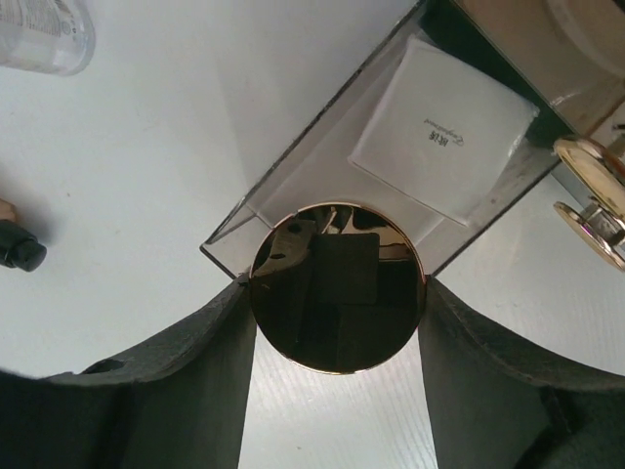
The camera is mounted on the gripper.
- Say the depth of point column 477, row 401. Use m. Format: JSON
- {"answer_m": 0.078}
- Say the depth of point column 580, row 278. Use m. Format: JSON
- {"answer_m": 0.215}
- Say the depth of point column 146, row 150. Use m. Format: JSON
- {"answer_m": 0.242}
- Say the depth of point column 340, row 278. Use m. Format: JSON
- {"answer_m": 0.126}
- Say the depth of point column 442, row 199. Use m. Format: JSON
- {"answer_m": 0.162}
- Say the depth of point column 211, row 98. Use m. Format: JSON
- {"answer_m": 0.229}
